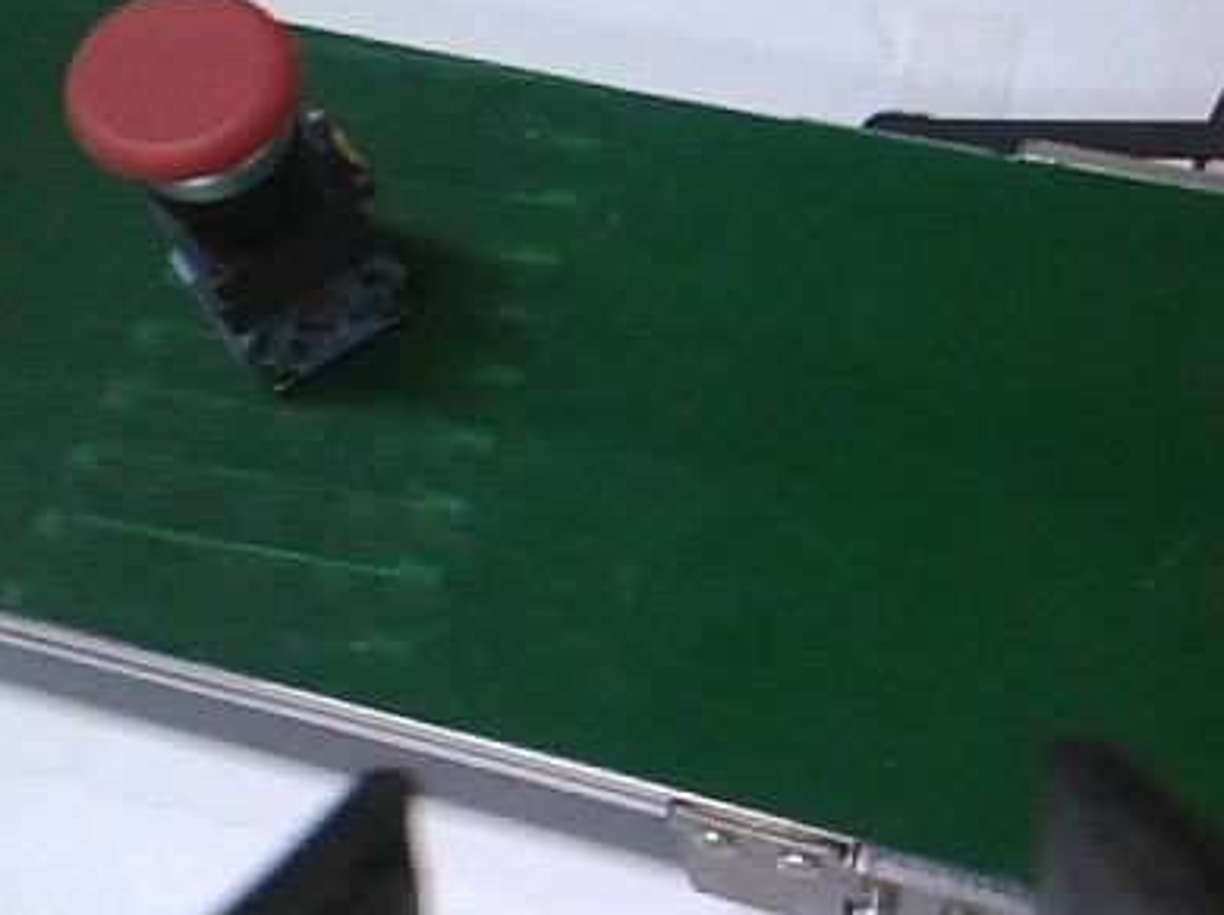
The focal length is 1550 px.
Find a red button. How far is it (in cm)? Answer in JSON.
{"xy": [184, 80], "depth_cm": 25.0}
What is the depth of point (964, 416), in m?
0.30
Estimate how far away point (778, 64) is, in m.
0.43
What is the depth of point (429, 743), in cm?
28.4
